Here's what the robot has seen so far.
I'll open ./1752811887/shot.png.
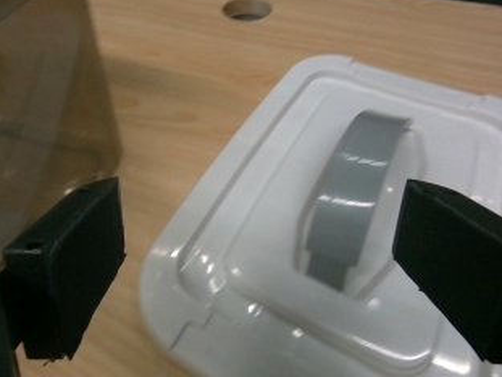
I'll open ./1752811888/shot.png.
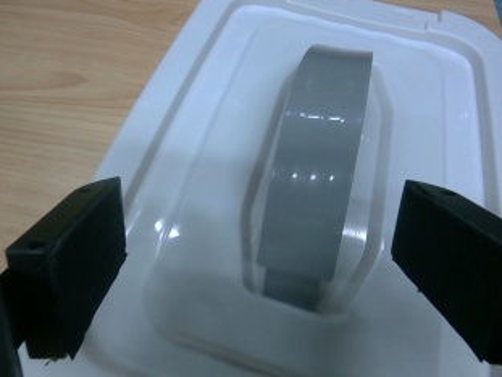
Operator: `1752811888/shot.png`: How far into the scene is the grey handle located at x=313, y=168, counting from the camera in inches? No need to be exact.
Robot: 4 in.
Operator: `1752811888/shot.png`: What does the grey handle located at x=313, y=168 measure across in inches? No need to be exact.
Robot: 1 in or so.
